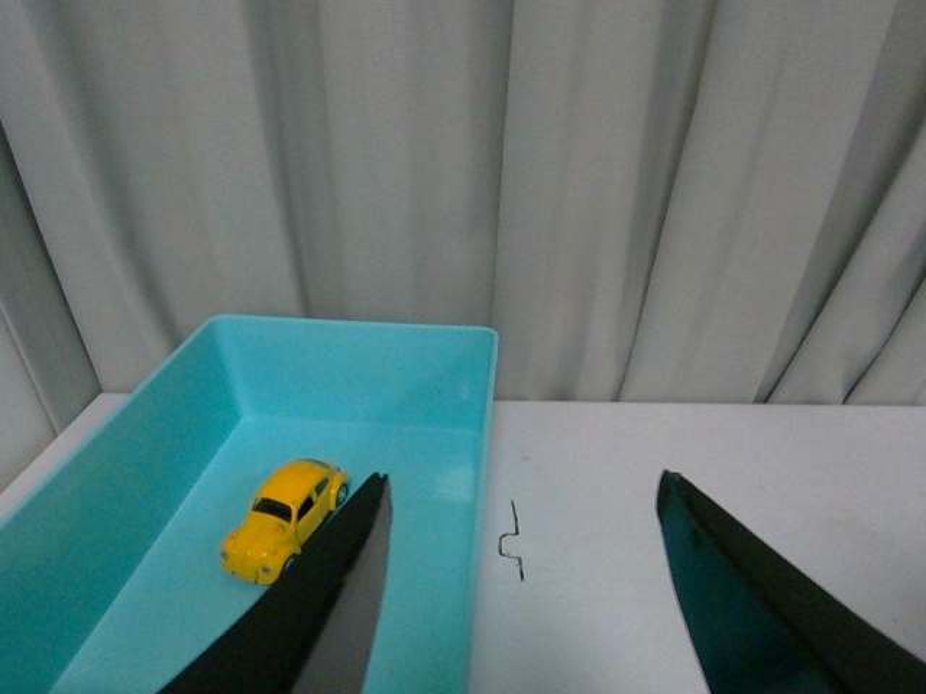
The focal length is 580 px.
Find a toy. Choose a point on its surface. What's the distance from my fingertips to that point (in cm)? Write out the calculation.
Where the fingertips would meet: at (513, 476), depth ≈ 10.2 cm
Toy: at (304, 490), depth ≈ 39.2 cm
Forward = object depth − fingertip depth = 39.2 − 10.2 = 29.0 cm
Right of the fingertips ≈ -11.6 cm
Down from the fingertips ≈ 7.1 cm
Distance = √(forward² + right² + down²) = √(29.0² + (-11.6)² + 7.1²) = 32.0 cm
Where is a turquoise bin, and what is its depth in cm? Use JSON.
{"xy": [117, 592], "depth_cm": 36.2}
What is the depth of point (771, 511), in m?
0.440
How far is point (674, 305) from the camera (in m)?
0.484
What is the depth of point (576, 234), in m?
0.458
